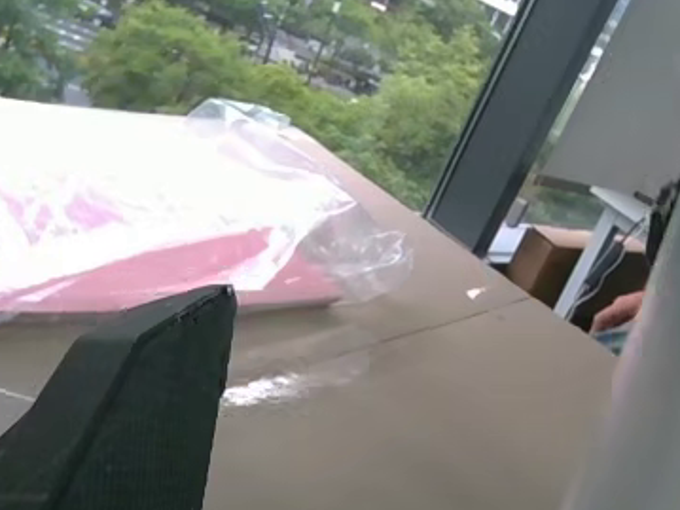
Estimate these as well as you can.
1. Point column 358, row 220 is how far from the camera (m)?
0.636
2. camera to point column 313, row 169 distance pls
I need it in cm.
68.4
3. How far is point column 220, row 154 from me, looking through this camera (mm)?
688
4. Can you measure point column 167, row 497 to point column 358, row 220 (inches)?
22.2
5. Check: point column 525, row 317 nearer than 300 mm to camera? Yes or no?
No
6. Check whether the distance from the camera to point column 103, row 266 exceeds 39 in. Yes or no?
No
